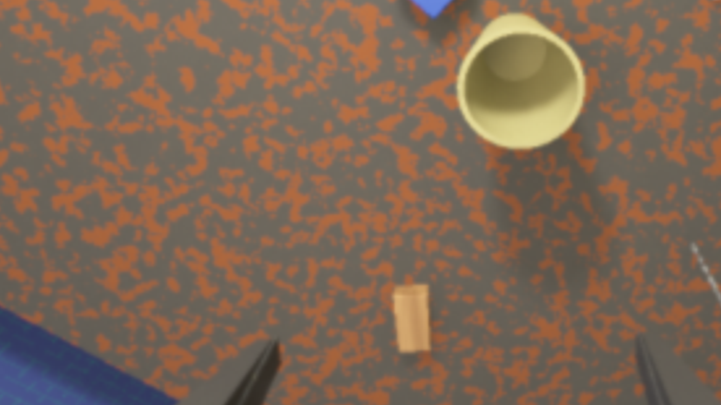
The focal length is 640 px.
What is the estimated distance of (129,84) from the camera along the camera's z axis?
46.7 cm

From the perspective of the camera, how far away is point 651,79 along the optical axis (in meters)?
0.394

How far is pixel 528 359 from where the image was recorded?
20.28 inches

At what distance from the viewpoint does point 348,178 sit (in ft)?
1.542

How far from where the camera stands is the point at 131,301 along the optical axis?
21.61 inches

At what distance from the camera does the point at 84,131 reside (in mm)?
489

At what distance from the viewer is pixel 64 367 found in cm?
70.5

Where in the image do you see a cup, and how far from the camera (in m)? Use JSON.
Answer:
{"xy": [521, 84], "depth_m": 0.402}
